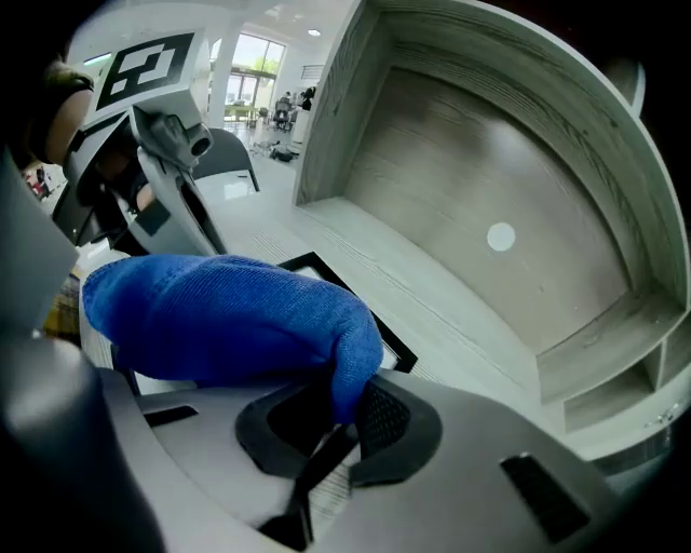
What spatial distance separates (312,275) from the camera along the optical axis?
16.1 centimetres

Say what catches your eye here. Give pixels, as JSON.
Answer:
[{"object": "blue cloth", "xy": [215, 320]}]

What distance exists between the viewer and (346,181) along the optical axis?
31.1 centimetres

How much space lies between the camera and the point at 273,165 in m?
1.692

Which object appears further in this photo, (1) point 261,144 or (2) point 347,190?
(1) point 261,144

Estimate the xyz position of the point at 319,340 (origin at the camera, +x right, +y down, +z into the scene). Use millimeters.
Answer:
(-15, 34, 87)

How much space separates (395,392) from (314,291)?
0.066 m

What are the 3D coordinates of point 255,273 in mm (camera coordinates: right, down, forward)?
(-47, -3, 79)

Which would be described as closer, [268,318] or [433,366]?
[268,318]

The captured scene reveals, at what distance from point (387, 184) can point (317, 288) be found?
279 mm

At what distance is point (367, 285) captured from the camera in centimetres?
18.9

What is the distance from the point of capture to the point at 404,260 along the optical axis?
0.826 feet

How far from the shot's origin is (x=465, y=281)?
0.914ft

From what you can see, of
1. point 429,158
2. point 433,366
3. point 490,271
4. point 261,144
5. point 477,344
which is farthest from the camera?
point 261,144

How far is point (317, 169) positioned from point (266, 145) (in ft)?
8.553

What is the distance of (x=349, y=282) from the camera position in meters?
0.183

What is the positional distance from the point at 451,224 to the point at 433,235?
0.040 meters

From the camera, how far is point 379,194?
11.60 inches
